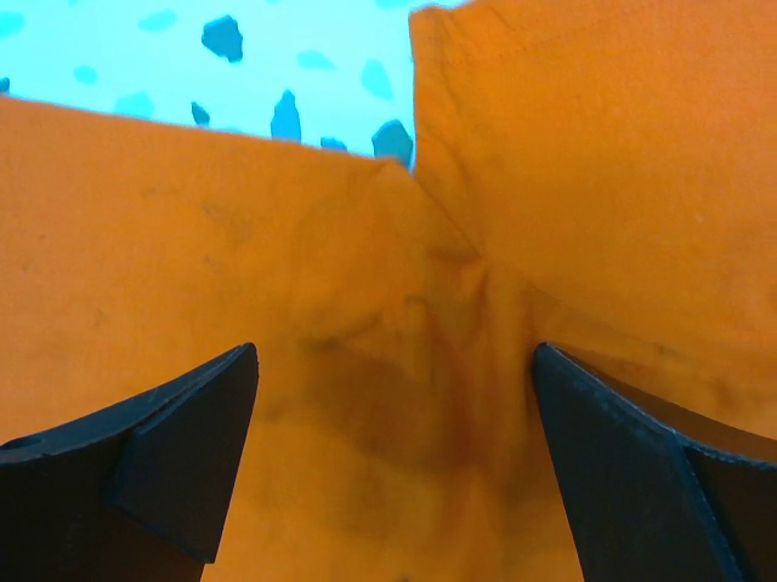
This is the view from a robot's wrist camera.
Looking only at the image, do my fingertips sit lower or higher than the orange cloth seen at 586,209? Lower.
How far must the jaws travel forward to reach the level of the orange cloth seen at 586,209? 3.1 cm.
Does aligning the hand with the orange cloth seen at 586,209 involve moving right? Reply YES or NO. YES.
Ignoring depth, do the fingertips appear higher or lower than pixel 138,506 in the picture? Higher.
